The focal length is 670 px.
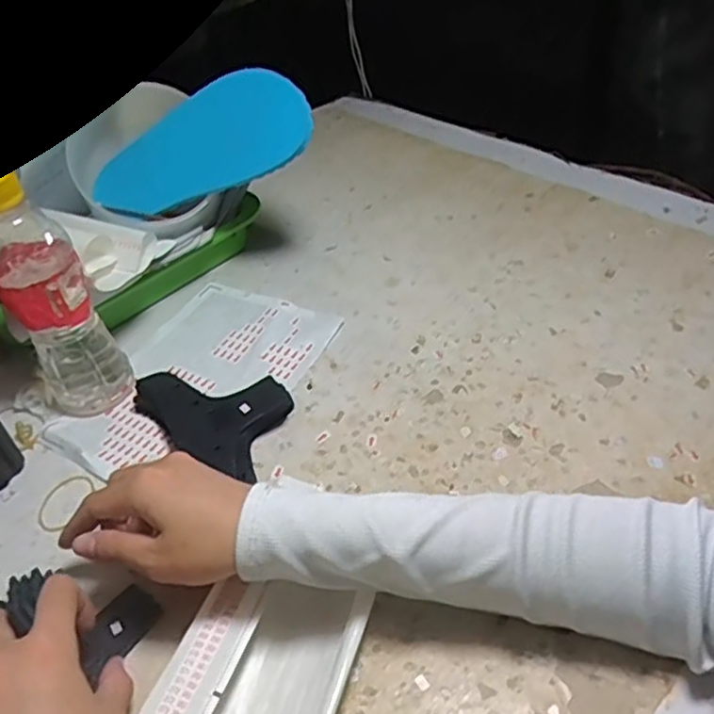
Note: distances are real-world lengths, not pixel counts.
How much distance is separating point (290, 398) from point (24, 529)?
196mm

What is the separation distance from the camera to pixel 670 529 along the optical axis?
321 millimetres

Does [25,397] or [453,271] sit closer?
[25,397]

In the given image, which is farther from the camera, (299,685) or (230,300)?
(230,300)

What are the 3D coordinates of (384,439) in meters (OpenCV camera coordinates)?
(0.019, 0.057, 0.469)

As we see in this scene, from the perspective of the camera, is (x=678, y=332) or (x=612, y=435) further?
(x=678, y=332)

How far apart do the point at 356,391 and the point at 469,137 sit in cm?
42.4

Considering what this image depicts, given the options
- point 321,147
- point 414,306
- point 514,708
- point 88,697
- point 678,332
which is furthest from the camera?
point 321,147

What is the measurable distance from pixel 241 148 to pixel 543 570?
0.393 meters

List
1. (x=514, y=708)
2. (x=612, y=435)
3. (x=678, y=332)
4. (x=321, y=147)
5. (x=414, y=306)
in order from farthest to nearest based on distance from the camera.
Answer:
(x=321, y=147) → (x=414, y=306) → (x=678, y=332) → (x=612, y=435) → (x=514, y=708)

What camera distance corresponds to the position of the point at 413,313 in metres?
0.558

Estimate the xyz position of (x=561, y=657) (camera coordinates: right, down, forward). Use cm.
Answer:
(10.7, 15.6, 35.1)

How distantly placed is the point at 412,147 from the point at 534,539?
0.553 meters

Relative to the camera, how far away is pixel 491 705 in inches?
13.28

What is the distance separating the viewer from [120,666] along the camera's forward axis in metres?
0.358

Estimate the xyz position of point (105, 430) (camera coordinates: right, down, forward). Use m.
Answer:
(-0.187, 0.055, 0.500)

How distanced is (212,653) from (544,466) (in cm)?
23.1

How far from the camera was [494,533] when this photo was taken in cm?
32.8

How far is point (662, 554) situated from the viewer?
1.032 ft

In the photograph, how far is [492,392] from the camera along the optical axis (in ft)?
1.596

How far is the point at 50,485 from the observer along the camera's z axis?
0.467m

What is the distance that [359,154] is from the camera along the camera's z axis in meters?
0.763

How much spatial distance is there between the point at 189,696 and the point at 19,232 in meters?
0.301
